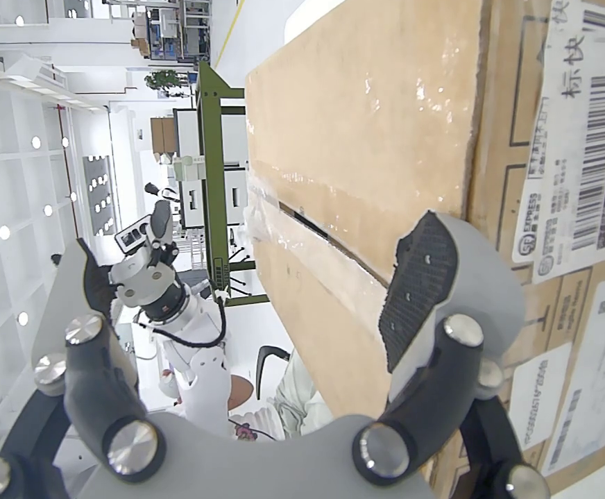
The actual distance between pixel x=479, y=71 and pixel x=554, y=224 is close to 54 mm.
From the lens, pixel x=535, y=157 is about 92 mm away.
Of pixel x=505, y=44 and pixel x=277, y=354, the shallower in depth is pixel x=505, y=44.
The distance from the camera to pixel x=554, y=224 comes out to 103 mm.
